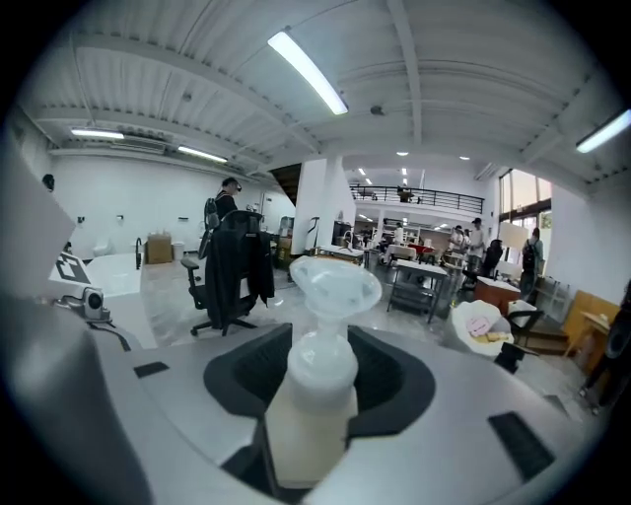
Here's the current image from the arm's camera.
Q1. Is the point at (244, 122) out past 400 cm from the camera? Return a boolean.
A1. false

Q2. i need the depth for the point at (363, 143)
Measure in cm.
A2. around 236.5 cm

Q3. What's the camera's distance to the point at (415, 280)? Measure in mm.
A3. around 2743 mm

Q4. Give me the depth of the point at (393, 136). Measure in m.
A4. around 2.063 m

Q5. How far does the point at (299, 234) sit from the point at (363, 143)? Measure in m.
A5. around 2.448 m

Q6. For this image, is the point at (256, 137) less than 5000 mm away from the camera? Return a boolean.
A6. true

